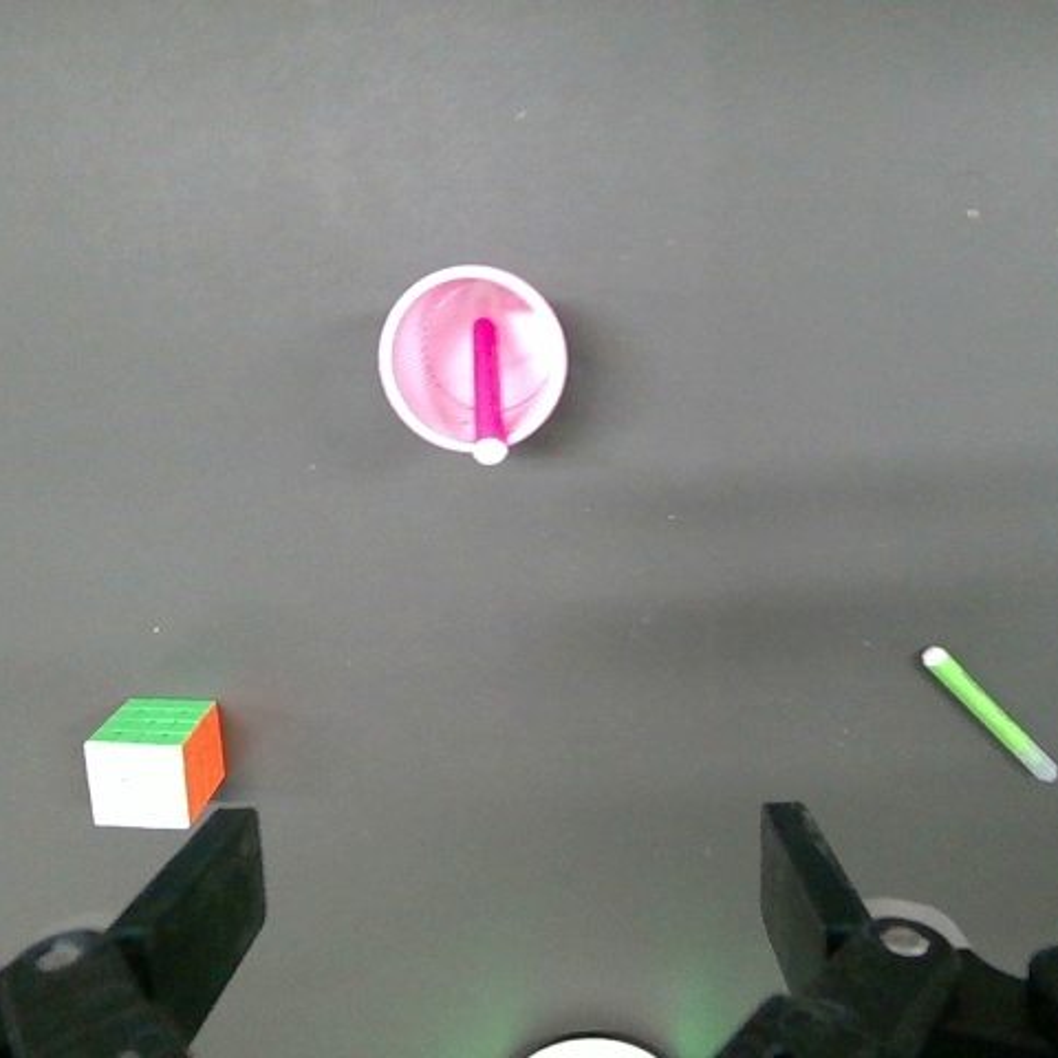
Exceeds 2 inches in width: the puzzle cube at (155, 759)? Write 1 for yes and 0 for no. 1
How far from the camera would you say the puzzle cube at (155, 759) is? 523 millimeters
